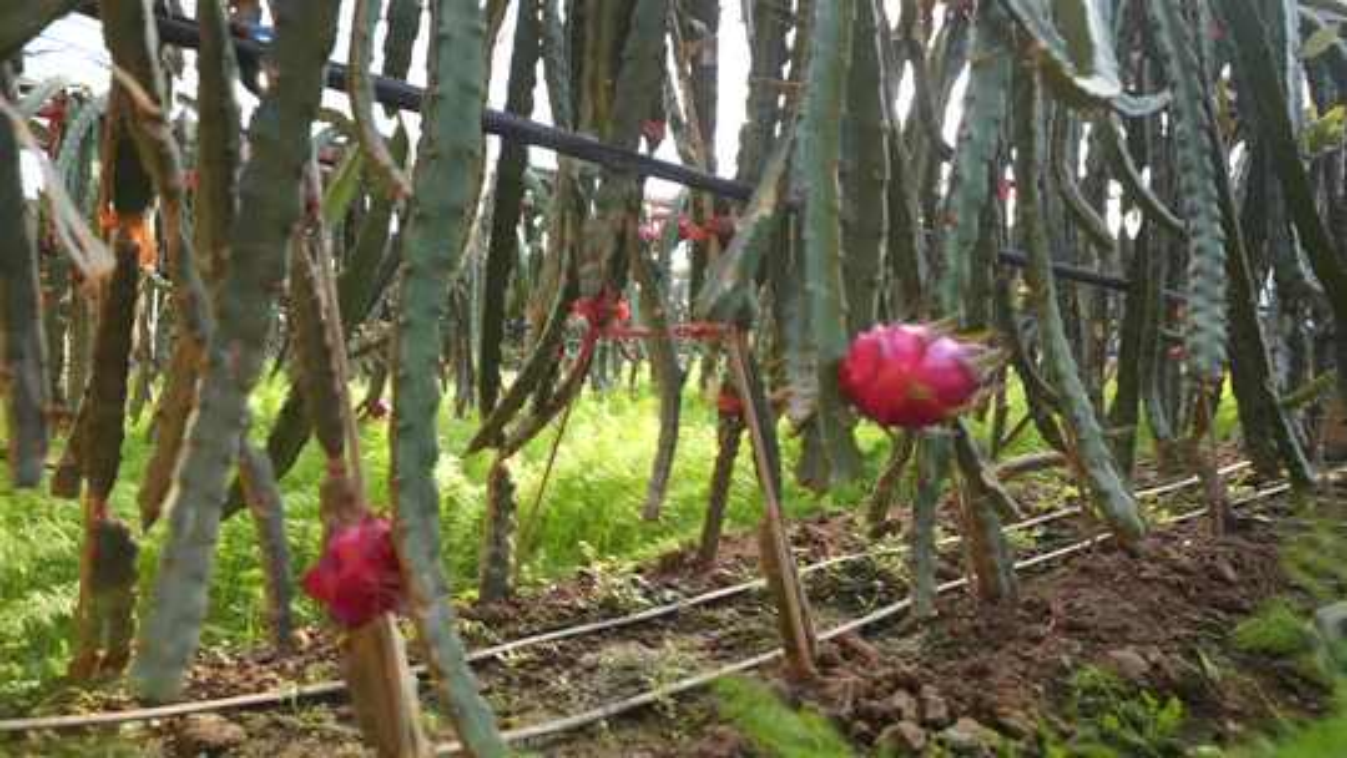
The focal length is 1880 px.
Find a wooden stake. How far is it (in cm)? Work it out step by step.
Pixel: (774, 527)
Edges: (737, 330), (804, 679)
Apparent size = sqrt((804 - 737)**2 + (679 - 330)**2) = 355 px
Actual size ~ 36.6 cm
Depth = focal length * actual size / apparent size = 1880 * 36.6 / 355 = 193.8 cm
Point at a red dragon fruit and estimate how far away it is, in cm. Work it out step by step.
Pixel: (909, 375)
Edges: (839, 372), (981, 380)
Apparent size = sqrt((981 - 839)**2 + (380 - 372)**2) = 142 px
Actual size ~ 11.1 cm
Depth = focal length * actual size / apparent size = 1880 * 11.1 / 142 = 147.0 cm
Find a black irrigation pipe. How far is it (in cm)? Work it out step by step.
Pixel: (560, 140)
Edges: (88, 6), (1121, 290)
Apparent size = sqrt((1121 - 88)**2 + (290 - 6)**2) = 1071 px
Actual size ~ 106.9 cm
Depth = focal length * actual size / apparent size = 1880 * 106.9 / 1071 = 187.6 cm
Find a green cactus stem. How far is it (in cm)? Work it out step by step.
Pixel: (1058, 340)
Edges: (1018, 86), (1123, 539)
Apparent size = sqrt((1123 - 1018)**2 + (539 - 86)**2) = 465 px
Actual size ~ 49.1 cm
Depth = focal length * actual size / apparent size = 1880 * 49.1 / 465 = 198.5 cm
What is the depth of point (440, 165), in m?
1.47
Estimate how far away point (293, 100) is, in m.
1.43
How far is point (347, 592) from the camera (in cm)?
133.8
